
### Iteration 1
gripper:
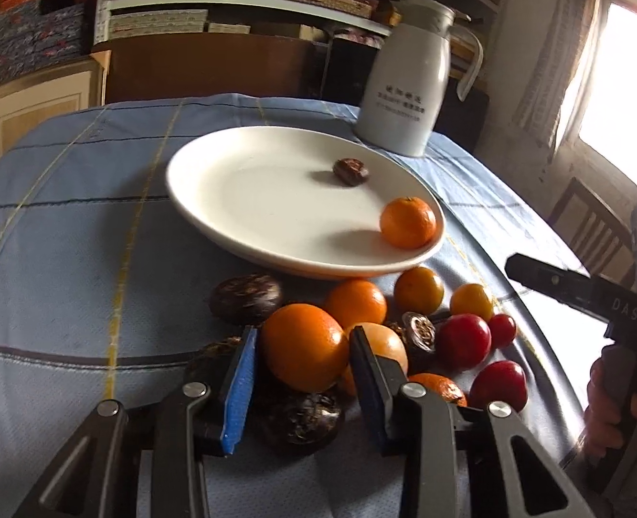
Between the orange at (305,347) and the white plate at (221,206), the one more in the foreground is the orange.
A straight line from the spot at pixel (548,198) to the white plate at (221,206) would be 159.7 centimeters long.

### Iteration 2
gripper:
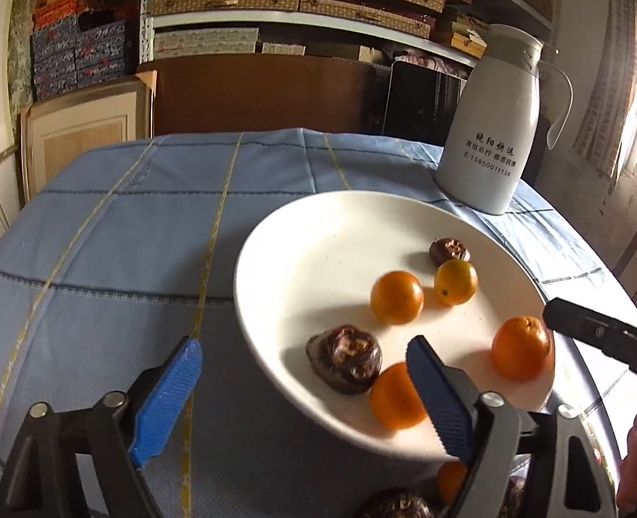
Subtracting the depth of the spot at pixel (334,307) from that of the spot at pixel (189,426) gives -7.7 centimeters.
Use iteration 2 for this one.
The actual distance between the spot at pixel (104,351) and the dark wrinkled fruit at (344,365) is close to 16.0 centimeters.
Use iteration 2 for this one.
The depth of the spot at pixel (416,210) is 30.0 centimeters.
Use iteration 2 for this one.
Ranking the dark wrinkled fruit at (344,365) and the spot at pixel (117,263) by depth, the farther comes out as the spot at pixel (117,263).
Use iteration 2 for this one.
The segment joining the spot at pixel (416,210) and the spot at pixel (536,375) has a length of 20.4 centimeters.
